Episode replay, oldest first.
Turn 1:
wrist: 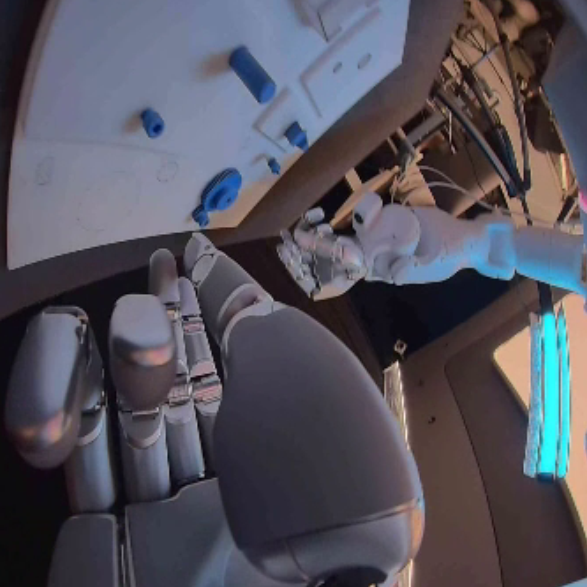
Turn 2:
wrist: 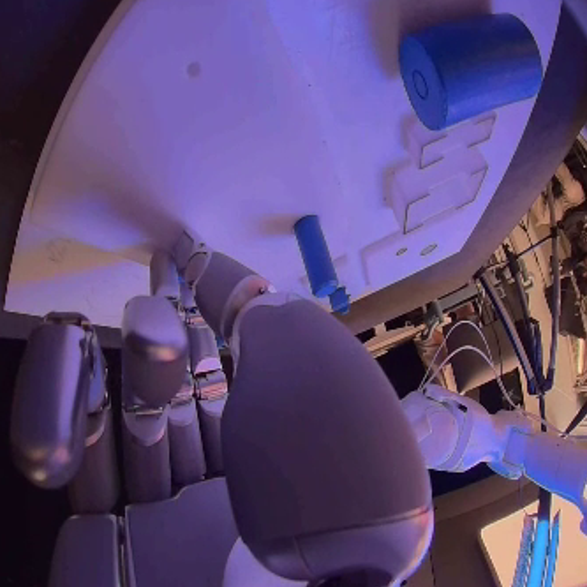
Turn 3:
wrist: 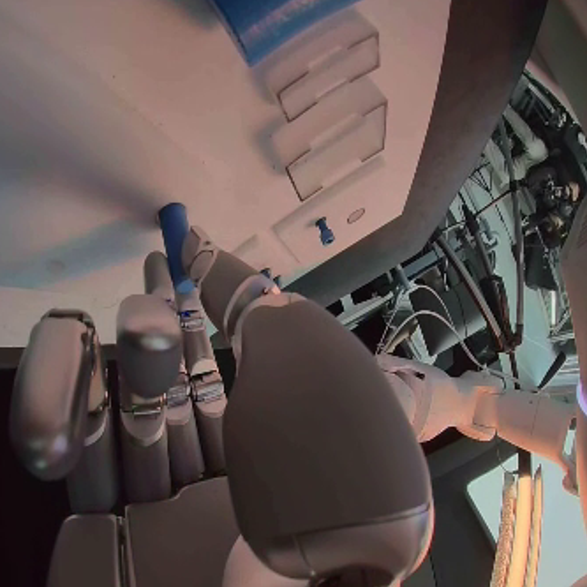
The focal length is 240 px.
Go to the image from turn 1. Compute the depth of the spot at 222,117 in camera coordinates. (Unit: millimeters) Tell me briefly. Looks like 201 mm.
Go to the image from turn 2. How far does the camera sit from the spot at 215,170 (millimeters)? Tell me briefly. Roughly 104 mm.
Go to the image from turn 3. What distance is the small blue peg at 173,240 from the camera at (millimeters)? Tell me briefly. 113 mm, roughly.
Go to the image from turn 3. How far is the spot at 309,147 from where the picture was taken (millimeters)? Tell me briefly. Close to 127 mm.
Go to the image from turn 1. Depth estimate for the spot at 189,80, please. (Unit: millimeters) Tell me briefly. Depth: 141 mm.
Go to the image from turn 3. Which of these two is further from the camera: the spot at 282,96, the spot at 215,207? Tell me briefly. The spot at 215,207 is the farther one.
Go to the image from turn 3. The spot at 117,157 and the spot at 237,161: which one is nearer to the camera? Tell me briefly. the spot at 117,157
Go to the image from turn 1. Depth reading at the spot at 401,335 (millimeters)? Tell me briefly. Depth: 3164 mm.
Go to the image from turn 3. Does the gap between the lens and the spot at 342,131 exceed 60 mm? Yes
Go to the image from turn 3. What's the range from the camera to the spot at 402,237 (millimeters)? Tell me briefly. It's 467 mm away.
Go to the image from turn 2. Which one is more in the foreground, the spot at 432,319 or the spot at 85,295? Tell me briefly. It's the spot at 85,295.
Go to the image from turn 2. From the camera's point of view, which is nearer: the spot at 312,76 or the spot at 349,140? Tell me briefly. Pretty sure it's the spot at 312,76.
